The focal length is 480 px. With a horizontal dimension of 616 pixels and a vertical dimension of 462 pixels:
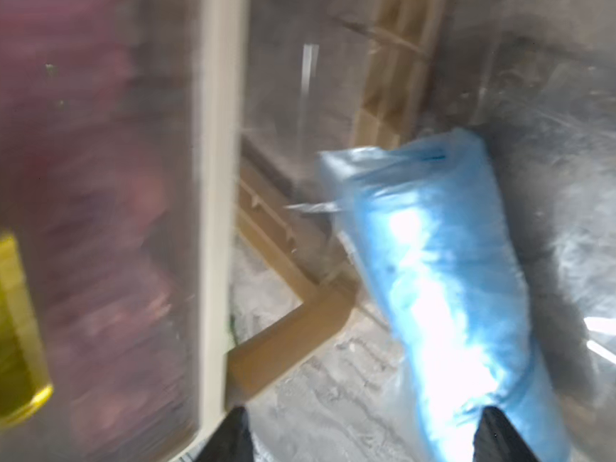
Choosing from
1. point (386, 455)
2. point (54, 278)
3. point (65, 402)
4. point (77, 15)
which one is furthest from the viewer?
point (386, 455)

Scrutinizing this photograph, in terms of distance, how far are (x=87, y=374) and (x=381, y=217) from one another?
0.273 ft

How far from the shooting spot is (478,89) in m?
0.142

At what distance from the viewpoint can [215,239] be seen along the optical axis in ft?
0.423

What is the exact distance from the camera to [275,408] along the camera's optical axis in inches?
13.96

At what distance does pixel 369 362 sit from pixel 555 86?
15.9 centimetres

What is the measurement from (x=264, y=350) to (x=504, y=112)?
12.4cm

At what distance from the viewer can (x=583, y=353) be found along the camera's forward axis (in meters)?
0.147

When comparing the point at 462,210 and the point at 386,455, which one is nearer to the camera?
the point at 462,210

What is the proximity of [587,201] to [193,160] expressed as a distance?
0.108 metres

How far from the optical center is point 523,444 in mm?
83

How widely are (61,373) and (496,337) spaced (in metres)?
0.108

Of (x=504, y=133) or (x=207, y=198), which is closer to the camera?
(x=207, y=198)

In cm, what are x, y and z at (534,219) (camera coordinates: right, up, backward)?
(7.2, 0.4, -14.4)

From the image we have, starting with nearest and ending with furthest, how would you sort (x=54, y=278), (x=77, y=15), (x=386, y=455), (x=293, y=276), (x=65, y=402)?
(x=77, y=15) → (x=54, y=278) → (x=65, y=402) → (x=293, y=276) → (x=386, y=455)

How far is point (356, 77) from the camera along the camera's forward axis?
7.10 inches

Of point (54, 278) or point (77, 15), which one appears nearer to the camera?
point (77, 15)

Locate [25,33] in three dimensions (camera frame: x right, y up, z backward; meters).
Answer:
(-0.047, 0.032, -0.084)

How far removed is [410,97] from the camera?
0.162 metres

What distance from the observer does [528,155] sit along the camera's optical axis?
137 mm

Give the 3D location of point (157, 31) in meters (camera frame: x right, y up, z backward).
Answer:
(-0.029, 0.037, -0.093)

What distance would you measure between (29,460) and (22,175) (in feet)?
0.248

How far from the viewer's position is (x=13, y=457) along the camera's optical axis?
5.23 inches
